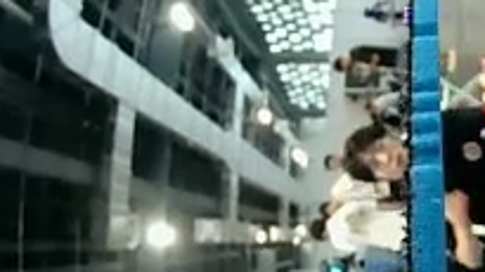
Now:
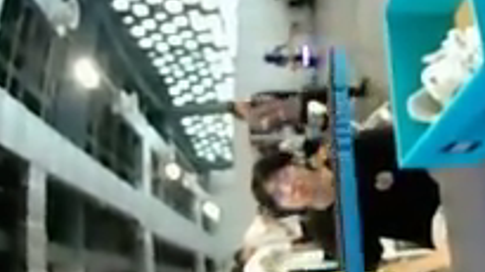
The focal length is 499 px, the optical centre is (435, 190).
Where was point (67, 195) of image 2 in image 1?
[155, 133]
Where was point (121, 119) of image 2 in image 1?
[216, 63]
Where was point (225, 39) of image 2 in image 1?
out of view
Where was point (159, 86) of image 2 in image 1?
[256, 32]
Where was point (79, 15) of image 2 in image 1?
out of view
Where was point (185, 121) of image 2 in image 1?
[281, 68]
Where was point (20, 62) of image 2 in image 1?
[114, 4]
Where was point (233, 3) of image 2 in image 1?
out of view
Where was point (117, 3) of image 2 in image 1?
out of view
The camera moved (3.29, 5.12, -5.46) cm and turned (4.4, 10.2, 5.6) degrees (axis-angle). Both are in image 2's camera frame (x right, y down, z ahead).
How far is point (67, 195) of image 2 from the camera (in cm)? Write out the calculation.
In image 1: (155, 133)
Lens distortion: too large to triangulate
Depth by eye ~ 534.0 cm
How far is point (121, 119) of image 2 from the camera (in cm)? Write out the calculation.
In image 1: (216, 63)
Lens distortion: too large to triangulate
Depth by eye ~ 629.3 cm
